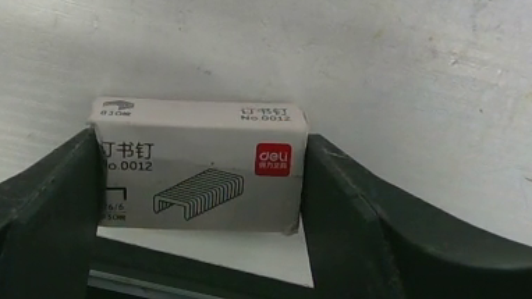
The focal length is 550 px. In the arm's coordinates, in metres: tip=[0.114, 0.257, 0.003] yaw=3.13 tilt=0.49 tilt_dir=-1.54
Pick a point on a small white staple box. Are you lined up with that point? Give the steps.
Small white staple box: at (191, 166)
Going straight down, the gripper lands at: (200, 143)
Error right in the image ≈ -0.002 m
Error up in the image ≈ 0.002 m
Image right, in the arm's axes = (cos(yaw), sin(yaw)) = (cos(3.13), sin(3.13)) = (-1.000, 0.012)
Image up, in the arm's axes = (-sin(yaw), cos(yaw)) = (-0.012, -1.000)
Move = error right * image right + error up * image up = -0.002 * (-1.000, 0.012) + 0.002 * (-0.012, -1.000) = (0.002, -0.002) m
Target = tip + move = (0.114, 0.257) + (0.002, -0.002) = (0.116, 0.255) m
Length of the move = sqrt(0.002^2 + (-0.002)^2) = 0.003 m
Lined up (within 0.02 m)? 0.003 < 0.02, so yes
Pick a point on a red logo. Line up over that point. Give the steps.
Red logo: at (272, 156)
Going straight down, the gripper lands at: (200, 143)
Error right in the image ≈ 0.017 m
Error up in the image ≈ 0.005 m (measured in the arm's xy plane; from this camera angle, the point appears below the landing spot)
Image right, in the arm's axes = (cos(yaw), sin(yaw)) = (cos(3.13), sin(3.13)) = (-1.000, 0.012)
Image up, in the arm's axes = (-sin(yaw), cos(yaw)) = (-0.012, -1.000)
Move = error right * image right + error up * image up = 0.017 * (-1.000, 0.012) + 0.005 * (-0.012, -1.000) = (-0.017, -0.005) m
Target = tip + move = (0.114, 0.257) + (-0.017, -0.005) = (0.097, 0.252) m
Length of the move = sqrt((-0.017)^2 + (-0.005)^2) = 0.018 m
Already lined up (within 0.02 m)? 0.018 < 0.02, so yes
